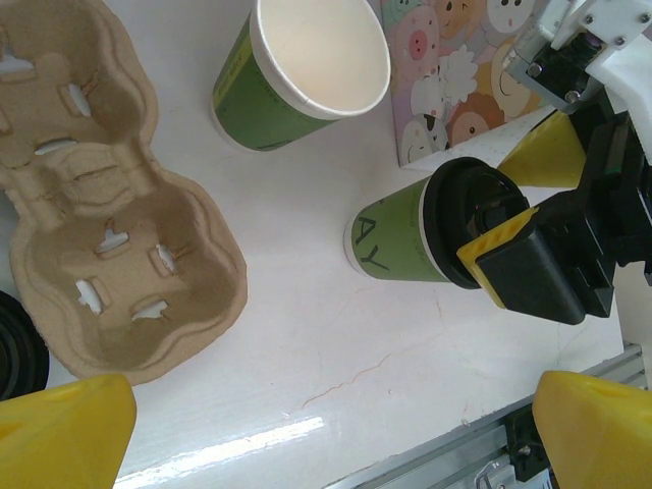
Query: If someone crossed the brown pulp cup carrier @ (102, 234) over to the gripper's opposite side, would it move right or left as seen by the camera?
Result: Right
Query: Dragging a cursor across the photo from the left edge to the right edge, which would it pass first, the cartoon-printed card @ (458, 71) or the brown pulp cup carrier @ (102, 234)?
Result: The brown pulp cup carrier
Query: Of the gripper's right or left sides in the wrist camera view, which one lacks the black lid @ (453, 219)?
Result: Left
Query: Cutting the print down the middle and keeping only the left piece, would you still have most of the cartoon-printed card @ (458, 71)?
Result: No
